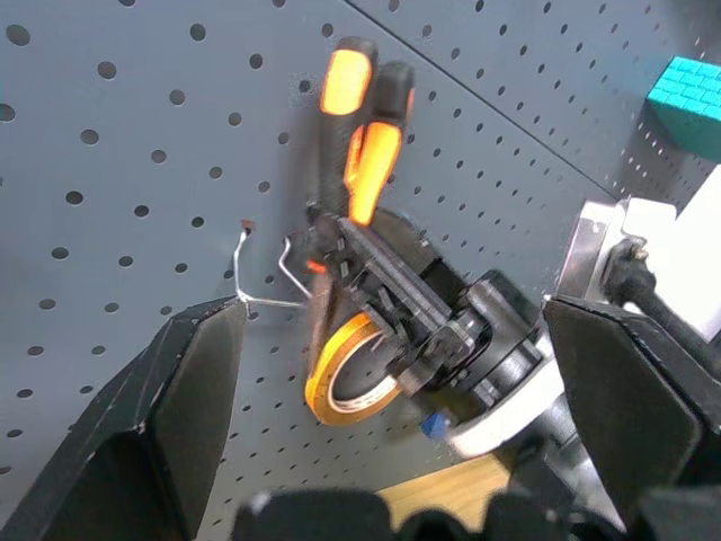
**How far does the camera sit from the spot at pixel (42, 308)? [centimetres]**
18.6 centimetres

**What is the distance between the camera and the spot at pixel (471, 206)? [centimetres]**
32.7 centimetres

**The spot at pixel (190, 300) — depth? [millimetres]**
228 millimetres

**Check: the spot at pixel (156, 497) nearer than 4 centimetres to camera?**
nope

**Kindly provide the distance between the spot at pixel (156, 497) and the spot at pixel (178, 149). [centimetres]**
15.3 centimetres

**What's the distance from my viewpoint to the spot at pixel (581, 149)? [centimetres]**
37.2 centimetres

